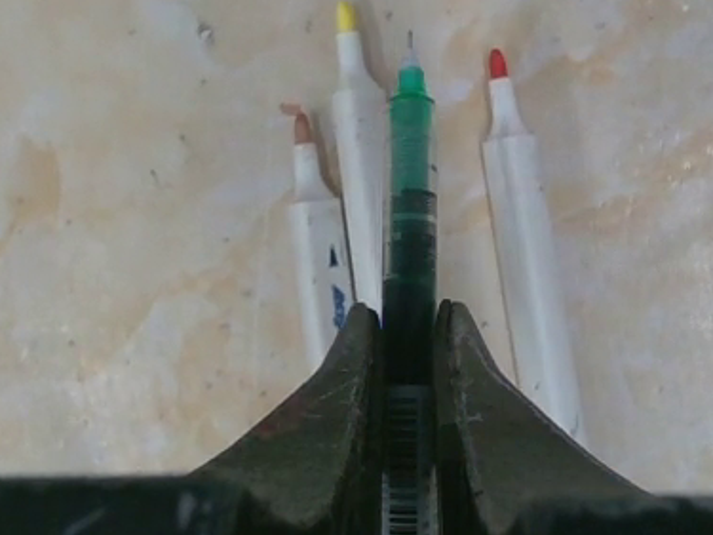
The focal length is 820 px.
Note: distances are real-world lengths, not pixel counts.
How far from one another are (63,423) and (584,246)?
0.137 meters

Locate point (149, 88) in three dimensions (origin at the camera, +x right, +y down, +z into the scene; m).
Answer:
(-0.050, -0.044, 0.205)

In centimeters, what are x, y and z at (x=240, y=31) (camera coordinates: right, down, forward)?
(-2.8, -5.7, 19.8)

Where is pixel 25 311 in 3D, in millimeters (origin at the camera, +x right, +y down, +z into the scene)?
(-83, 11, 217)

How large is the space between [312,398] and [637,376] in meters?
0.109

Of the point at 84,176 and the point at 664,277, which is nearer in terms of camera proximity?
the point at 664,277

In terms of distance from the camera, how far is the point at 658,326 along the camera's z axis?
18.3 cm

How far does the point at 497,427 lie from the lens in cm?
9.2

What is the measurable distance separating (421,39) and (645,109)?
0.054 metres

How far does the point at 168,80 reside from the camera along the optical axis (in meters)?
0.203

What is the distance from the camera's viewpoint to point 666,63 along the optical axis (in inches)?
6.98

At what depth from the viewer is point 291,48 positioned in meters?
0.196

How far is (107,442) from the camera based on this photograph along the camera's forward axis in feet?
0.707

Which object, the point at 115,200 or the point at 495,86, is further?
the point at 115,200

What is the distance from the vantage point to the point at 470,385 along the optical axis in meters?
0.104

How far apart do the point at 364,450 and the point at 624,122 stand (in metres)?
0.123

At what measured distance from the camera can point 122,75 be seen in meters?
0.206

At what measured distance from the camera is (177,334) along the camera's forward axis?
0.685 ft

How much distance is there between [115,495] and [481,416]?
0.212 ft

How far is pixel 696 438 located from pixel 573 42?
0.095 metres

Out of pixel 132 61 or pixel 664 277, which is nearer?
pixel 664 277
